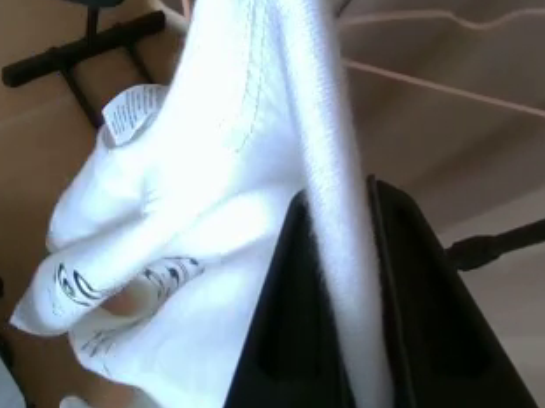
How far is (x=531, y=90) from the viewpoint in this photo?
2.323 ft

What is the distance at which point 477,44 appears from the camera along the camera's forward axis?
746 mm

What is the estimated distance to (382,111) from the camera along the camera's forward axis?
995mm

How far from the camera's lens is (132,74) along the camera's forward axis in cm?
130.6

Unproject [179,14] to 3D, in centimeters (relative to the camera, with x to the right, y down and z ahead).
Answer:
(-21.5, -44.6, 136.0)

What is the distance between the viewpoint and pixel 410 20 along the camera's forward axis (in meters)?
0.827

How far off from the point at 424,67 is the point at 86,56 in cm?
77.0

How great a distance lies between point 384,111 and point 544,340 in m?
0.475

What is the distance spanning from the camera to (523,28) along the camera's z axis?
2.209ft

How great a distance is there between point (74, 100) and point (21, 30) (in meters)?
0.180

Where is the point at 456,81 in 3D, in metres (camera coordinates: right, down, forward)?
(0.270, -0.179, 0.813)

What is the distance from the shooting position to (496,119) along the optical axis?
0.785m

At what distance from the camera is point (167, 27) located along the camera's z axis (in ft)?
4.475

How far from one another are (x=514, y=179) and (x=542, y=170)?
0.057 metres

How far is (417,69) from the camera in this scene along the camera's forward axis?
868 mm

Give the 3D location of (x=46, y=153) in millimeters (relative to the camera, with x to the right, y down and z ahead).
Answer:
(-459, -103, 1184)
